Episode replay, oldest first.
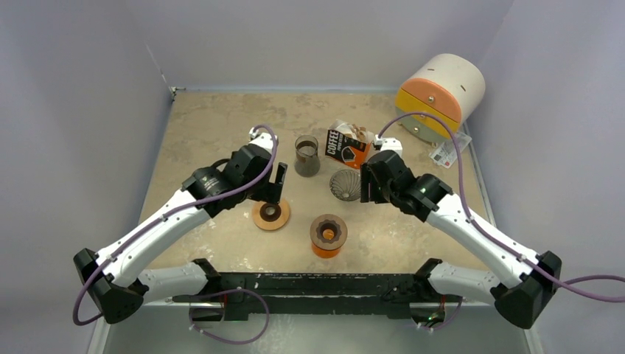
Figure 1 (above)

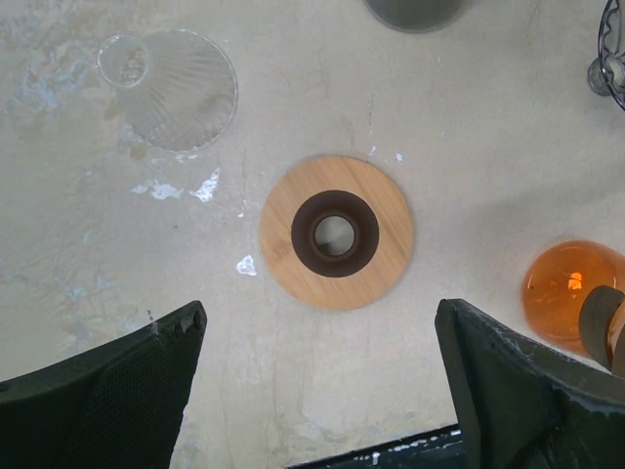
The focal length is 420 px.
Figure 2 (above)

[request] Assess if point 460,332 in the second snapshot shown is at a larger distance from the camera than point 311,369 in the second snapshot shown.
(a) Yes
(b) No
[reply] (b) No
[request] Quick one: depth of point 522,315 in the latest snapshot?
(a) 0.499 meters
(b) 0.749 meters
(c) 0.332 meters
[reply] (c) 0.332 meters
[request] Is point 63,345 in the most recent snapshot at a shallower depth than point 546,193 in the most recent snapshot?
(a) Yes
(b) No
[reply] (b) No
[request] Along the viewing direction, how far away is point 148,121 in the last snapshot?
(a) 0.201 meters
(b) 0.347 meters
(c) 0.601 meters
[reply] (b) 0.347 meters
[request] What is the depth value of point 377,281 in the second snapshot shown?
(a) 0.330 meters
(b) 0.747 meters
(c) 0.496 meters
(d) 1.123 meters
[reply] (a) 0.330 meters
